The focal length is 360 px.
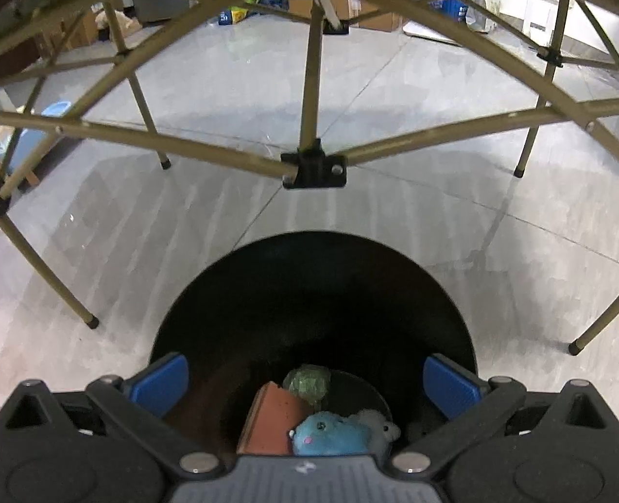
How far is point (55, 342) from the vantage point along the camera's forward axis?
53.7 cm

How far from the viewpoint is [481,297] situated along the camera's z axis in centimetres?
54.0

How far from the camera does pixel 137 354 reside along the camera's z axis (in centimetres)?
52.0

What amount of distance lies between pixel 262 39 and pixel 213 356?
1.50 metres

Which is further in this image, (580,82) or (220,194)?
(580,82)

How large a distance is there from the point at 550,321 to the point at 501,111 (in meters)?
0.69

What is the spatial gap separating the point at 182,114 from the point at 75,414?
41.91 inches

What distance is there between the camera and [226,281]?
28.1 cm

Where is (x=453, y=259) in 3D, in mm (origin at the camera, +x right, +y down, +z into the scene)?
(249, 12, 591)

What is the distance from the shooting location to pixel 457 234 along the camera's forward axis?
0.62m

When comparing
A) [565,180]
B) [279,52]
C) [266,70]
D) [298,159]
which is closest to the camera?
[298,159]

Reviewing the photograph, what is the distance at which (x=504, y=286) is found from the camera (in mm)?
549

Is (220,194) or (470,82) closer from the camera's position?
(220,194)

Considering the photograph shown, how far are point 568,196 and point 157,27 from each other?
2.39 m

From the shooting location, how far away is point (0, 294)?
0.62m

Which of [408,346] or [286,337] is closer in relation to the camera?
[408,346]

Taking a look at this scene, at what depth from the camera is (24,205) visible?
816mm

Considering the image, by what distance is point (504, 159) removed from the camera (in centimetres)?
75.5

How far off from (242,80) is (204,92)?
0.13 metres

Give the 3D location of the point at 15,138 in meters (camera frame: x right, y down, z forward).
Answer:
(-0.398, -0.161, 0.351)

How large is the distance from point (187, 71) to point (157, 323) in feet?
3.54

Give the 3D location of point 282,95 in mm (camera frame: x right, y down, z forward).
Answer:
(-78, -456, 988)

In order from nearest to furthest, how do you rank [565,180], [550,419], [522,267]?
[550,419], [522,267], [565,180]
